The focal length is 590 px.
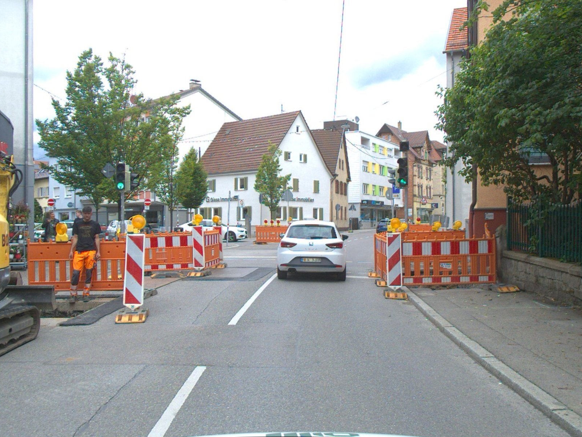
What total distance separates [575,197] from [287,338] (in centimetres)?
716

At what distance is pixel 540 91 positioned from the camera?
9.22 m

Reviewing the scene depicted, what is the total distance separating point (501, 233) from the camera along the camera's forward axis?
14.0 metres

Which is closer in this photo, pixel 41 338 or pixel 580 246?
pixel 41 338

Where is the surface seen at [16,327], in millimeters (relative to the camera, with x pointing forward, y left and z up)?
(6991, 3283, -1240)

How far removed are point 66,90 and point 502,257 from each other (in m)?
19.9

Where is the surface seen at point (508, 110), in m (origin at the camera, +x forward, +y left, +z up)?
(9.85, -3.63, 1.72)

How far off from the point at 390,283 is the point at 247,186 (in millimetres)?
40651

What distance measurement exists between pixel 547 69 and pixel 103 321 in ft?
26.0

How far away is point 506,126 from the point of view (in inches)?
398

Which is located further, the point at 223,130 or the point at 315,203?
the point at 223,130

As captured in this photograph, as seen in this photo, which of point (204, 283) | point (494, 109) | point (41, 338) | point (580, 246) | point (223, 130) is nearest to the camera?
point (41, 338)

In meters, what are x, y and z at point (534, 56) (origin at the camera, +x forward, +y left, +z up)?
(8.26, -3.40, 2.16)

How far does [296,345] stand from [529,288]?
6.42m

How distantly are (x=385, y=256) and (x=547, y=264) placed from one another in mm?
4203

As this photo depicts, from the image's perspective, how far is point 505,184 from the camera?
14458mm

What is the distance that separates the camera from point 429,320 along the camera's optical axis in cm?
927

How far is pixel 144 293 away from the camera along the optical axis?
1113 centimetres

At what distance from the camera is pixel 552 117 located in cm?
821

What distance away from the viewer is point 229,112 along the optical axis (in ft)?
202

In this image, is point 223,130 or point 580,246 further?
point 223,130

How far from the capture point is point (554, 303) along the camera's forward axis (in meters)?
10.4

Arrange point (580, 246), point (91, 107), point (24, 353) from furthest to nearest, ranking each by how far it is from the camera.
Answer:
1. point (91, 107)
2. point (580, 246)
3. point (24, 353)
